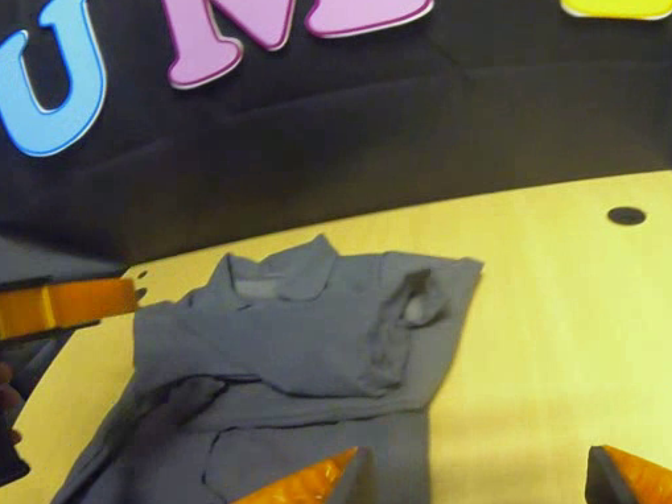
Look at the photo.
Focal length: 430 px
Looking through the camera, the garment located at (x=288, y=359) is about 40 centimeters away.
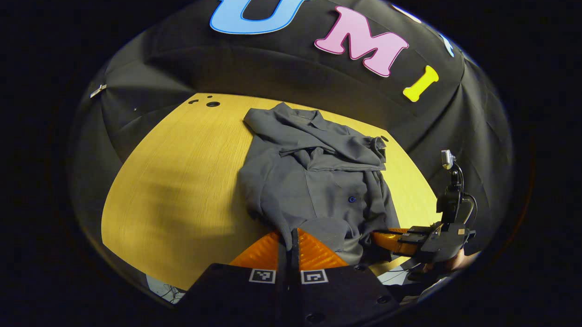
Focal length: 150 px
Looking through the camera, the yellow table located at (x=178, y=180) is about 22 centimeters away.
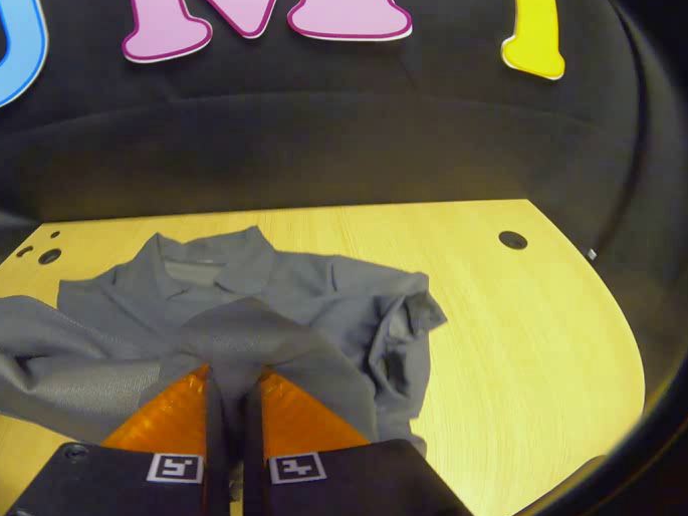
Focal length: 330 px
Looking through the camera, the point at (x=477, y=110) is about 46 centimeters away.
